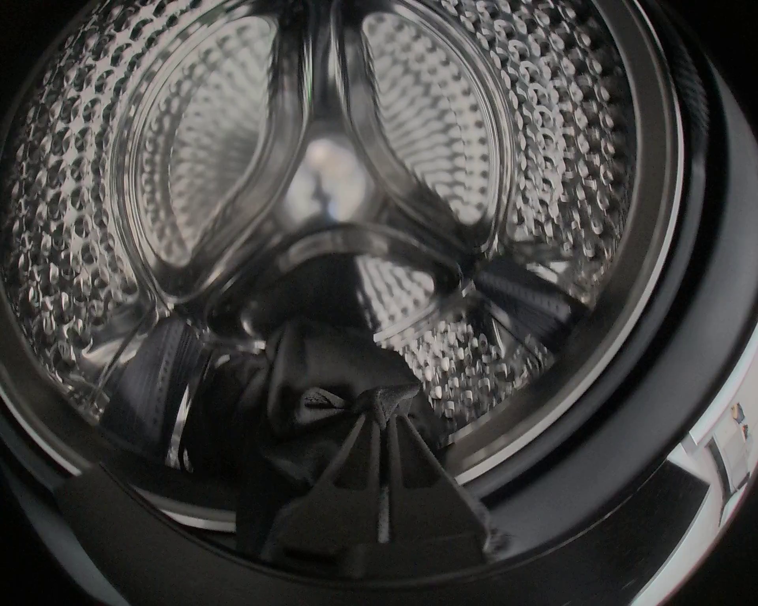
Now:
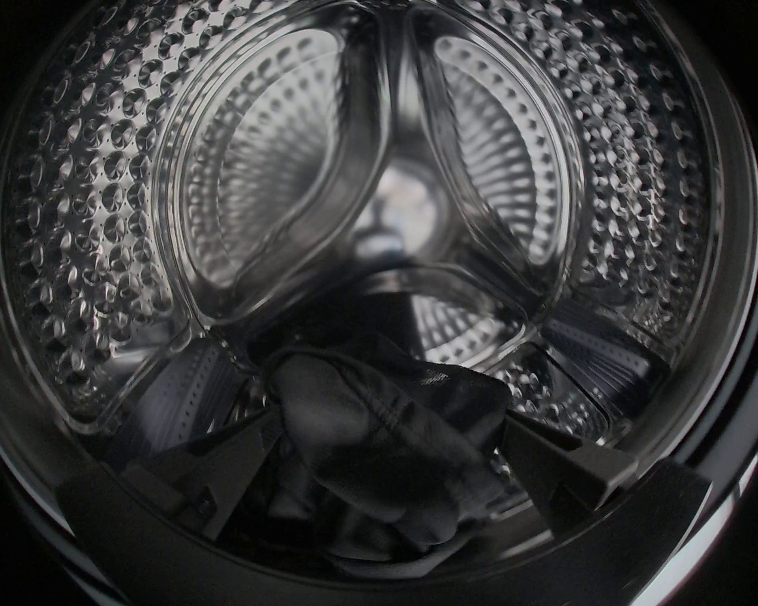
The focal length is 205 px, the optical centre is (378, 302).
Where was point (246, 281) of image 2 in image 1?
[200, 258]
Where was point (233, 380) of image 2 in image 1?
[200, 351]
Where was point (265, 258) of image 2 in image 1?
[216, 233]
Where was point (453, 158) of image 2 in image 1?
[374, 131]
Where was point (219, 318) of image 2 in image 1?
[180, 296]
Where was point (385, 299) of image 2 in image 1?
[330, 261]
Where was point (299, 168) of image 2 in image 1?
[244, 145]
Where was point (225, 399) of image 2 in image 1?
[194, 368]
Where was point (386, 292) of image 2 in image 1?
[326, 254]
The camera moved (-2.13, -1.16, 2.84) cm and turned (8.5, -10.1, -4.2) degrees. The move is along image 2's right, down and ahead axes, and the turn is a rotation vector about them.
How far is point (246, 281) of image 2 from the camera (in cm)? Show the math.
Match in image 1: (200, 258)
Lens distortion: too large to triangulate
Estimated depth ≈ 17.7 cm
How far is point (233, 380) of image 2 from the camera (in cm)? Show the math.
Match in image 1: (200, 351)
Lens distortion: too large to triangulate
Estimated depth ≈ 19.0 cm
